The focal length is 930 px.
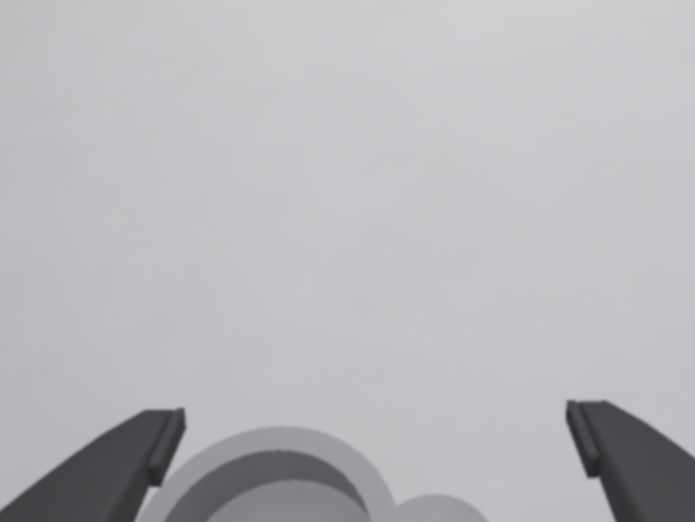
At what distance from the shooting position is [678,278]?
36.9cm

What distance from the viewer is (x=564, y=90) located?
45.0 centimetres

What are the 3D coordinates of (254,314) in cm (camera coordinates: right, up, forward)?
(-3.9, -2.3, 40.3)

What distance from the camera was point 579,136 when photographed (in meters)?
0.429

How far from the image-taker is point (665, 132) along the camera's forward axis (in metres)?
0.419

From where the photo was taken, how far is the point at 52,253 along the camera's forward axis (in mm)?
452

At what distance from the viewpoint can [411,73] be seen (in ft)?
1.580

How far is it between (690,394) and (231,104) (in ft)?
0.912

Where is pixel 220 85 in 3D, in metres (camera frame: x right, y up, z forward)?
(-0.069, 0.095, 0.508)

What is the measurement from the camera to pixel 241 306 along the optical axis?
0.407 metres

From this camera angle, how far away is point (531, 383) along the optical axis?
1.161 feet

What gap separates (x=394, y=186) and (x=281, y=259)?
63mm

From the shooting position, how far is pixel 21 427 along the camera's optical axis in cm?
39.1

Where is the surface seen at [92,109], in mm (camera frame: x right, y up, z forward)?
(-139, 83, 516)
